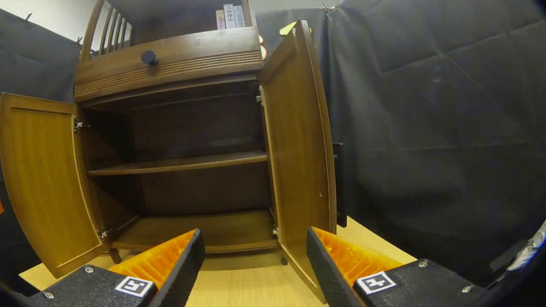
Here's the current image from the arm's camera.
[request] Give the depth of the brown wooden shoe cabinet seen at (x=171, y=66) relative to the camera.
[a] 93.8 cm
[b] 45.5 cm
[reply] [b]
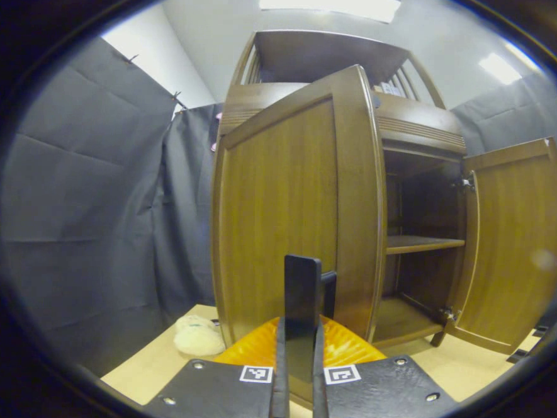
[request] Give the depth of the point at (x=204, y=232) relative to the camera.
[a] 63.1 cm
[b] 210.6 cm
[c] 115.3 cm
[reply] [c]
